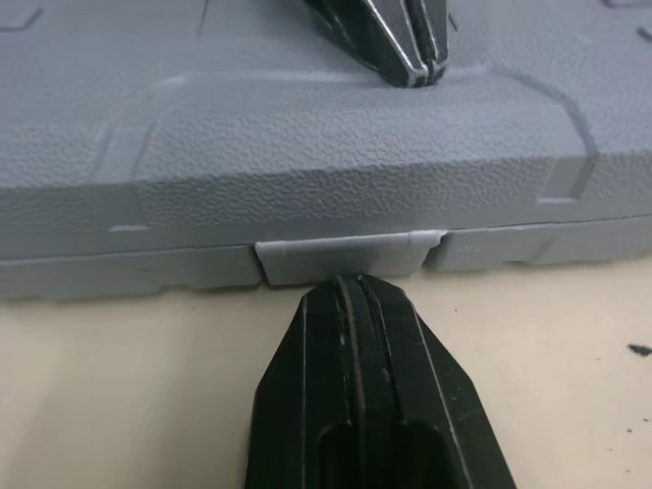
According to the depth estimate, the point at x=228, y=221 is 7.6 centimetres from the camera.
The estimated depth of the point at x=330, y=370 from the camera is 6.2 centimetres.
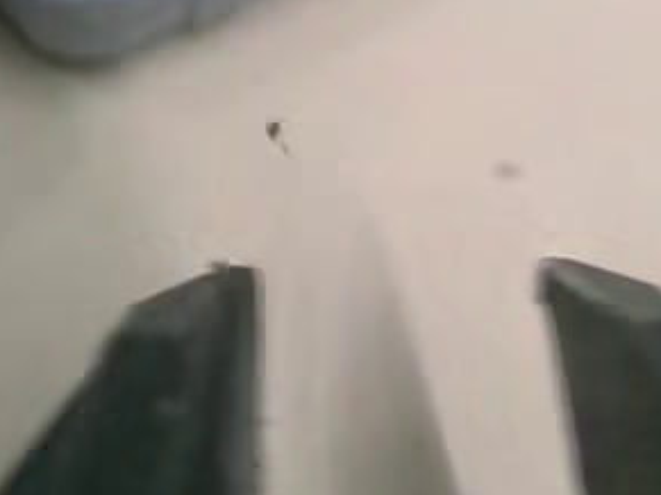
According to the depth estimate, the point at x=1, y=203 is 14.1 centimetres from the camera.
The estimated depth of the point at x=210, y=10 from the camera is 16.0 centimetres.
